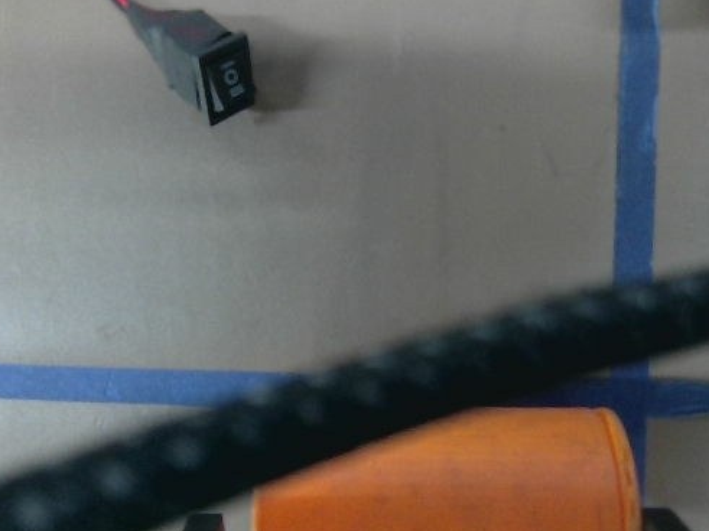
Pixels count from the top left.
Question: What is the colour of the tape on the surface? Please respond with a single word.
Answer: Blue

Question: Say whether the spot at (78,241) sits closer to the lens than the spot at (517,436) does. Write 1 for yes and 0 for no.
Answer: 0

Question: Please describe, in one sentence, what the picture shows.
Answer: The picture shows a light brownish-grey surface marked with strips of tape, with a small black rocker switch near the top, an orange rounded object at the bottom, and a blurred dark cable-like object crossing the foreground.

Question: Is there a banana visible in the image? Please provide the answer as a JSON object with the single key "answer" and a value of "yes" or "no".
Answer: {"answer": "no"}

Question: distance the switch @ (218,75) and the orange cylinder @ (444,511)
Answer: About 4.5 inches apart.

